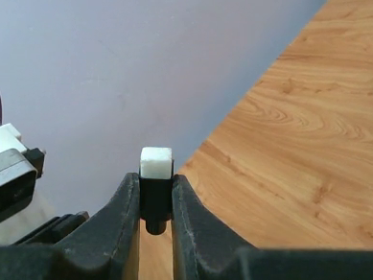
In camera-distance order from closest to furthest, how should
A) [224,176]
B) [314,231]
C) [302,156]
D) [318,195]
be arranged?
[314,231]
[318,195]
[302,156]
[224,176]

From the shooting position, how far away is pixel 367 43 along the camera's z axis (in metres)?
0.63

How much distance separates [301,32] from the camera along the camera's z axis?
800 mm

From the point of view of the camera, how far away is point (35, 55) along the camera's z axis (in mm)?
664

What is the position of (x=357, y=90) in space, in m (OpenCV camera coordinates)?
(0.256, -0.075, 0.576)

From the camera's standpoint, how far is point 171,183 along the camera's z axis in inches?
5.42

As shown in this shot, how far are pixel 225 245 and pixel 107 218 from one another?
0.03 m

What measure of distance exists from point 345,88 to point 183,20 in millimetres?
342

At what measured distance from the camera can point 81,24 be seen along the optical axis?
68.1 centimetres

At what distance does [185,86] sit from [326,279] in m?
0.77

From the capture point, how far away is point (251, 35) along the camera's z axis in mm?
825

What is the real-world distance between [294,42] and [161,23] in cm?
28.2

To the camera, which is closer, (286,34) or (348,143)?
(348,143)

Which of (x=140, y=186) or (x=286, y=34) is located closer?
(x=140, y=186)

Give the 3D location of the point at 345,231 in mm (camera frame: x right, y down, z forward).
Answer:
(181, 104, 439)

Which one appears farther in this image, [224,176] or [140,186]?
[224,176]

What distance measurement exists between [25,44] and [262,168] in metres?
0.47

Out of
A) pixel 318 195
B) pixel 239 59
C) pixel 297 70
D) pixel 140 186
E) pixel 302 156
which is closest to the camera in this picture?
pixel 140 186

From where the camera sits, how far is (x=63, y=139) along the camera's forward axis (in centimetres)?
72.5

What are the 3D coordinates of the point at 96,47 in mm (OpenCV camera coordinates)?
(-174, -178, 703)

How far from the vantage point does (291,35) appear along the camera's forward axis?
2.836 ft

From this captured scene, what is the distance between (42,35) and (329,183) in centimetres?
53.7

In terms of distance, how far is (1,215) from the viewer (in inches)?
8.91
